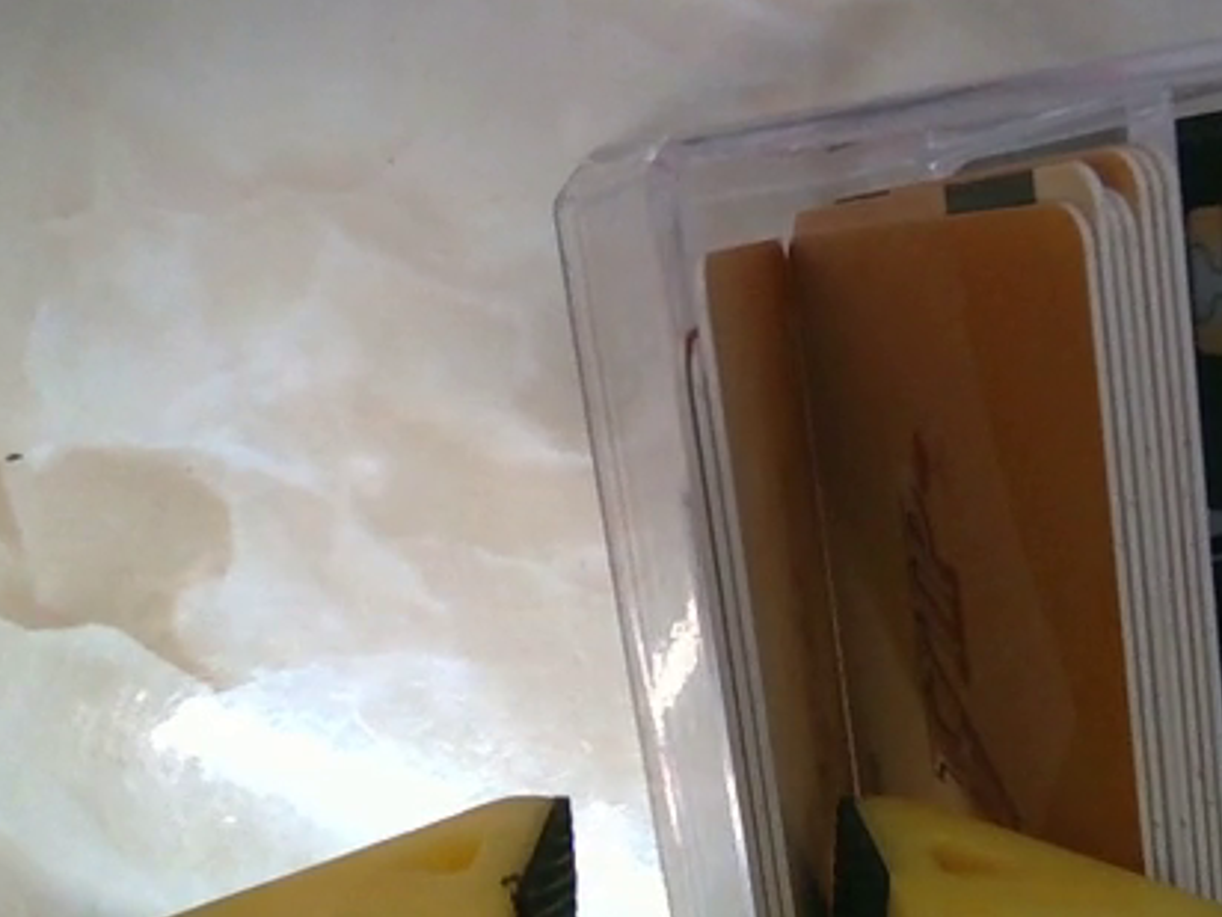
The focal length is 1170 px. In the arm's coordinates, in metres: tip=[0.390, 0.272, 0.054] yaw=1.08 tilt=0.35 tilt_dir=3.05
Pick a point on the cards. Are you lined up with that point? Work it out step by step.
Cards: pixel (968, 520)
Where the gripper would land: (708, 854)
Gap right in the picture ~ 0.019 m
Gap up in the picture ~ 0.027 m
Picture right, in the arm's axes = (cos(yaw), sin(yaw)) = (cos(1.08), sin(1.08)) = (0.471, 0.882)
Picture up, in the arm's axes = (-sin(yaw), cos(yaw)) = (-0.882, 0.471)
Move = gap right * picture right + gap up * picture up = 0.019 * (0.471, 0.882) + 0.027 * (-0.882, 0.471) = (-0.015, 0.029) m
Target = tip + move = (0.390, 0.272) + (-0.015, 0.029) = (0.375, 0.301) m
Distance to move = sqrt((-0.015)**2 + 0.029**2) = 0.033 m
Lined up (within 0.02 m)? 0.033 >= 0.02, so no
